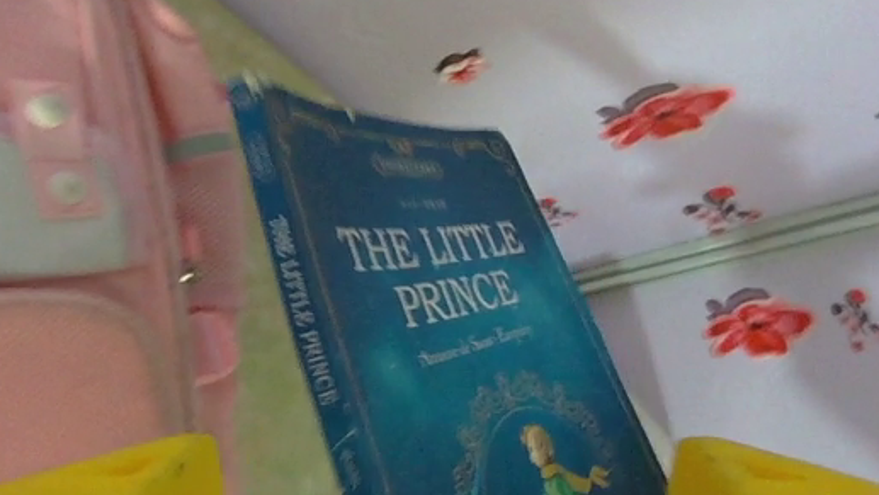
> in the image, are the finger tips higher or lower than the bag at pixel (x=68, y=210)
Lower
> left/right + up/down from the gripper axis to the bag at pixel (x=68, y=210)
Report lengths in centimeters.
Left by 14.8 cm, down by 5.1 cm
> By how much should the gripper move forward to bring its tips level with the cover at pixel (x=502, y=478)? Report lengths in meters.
0.065 m
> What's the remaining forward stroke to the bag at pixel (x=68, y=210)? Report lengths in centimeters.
15.7 cm
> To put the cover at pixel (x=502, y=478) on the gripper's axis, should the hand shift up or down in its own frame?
Down
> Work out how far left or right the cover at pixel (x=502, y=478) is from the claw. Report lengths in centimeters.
Right by 1.7 cm
